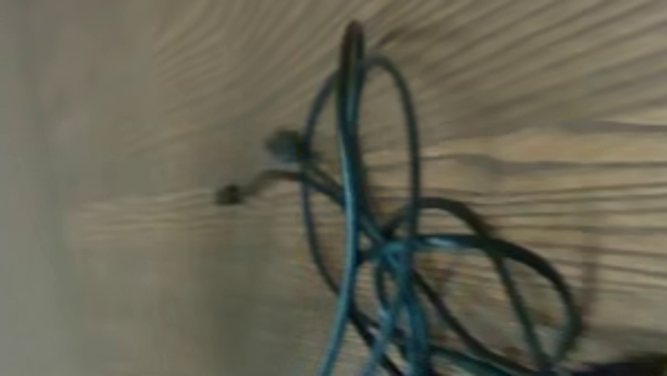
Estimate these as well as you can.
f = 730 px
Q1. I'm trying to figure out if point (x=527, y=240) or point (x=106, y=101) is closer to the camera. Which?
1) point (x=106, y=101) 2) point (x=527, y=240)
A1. 2

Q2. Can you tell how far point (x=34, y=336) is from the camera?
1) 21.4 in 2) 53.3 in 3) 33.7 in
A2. 3

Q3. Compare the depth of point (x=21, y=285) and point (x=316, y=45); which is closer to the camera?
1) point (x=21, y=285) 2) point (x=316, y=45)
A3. 2

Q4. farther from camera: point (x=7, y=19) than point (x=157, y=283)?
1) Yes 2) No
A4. 1

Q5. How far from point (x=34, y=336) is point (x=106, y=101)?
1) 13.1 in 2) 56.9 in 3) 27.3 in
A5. 1

